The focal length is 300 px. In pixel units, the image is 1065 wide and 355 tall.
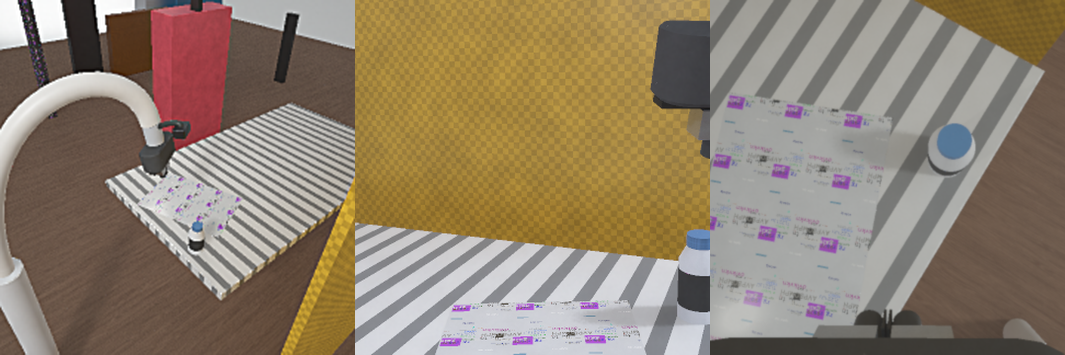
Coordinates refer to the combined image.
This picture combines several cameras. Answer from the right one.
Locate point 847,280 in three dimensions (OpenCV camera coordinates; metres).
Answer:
(-0.045, 0.119, 0.347)

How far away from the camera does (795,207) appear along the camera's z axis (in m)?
0.364

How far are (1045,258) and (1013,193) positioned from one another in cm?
22.7

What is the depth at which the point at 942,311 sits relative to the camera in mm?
932

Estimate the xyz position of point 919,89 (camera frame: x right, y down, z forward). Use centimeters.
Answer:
(4.0, -10.8, 36.1)

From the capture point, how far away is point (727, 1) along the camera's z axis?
15.96 inches

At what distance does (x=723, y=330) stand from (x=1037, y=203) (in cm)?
88.7

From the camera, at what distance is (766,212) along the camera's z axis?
1.208 feet

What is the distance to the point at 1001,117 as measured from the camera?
345 mm

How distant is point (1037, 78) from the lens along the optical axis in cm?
34.4

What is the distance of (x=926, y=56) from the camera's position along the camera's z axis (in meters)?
0.364

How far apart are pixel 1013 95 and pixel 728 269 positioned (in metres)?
0.396

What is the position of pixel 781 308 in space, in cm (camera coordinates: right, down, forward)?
(-12.1, 15.1, 35.4)

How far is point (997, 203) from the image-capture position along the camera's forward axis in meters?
0.945

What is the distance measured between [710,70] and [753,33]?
7.2cm

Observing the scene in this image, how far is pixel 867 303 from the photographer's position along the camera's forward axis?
1.122 feet
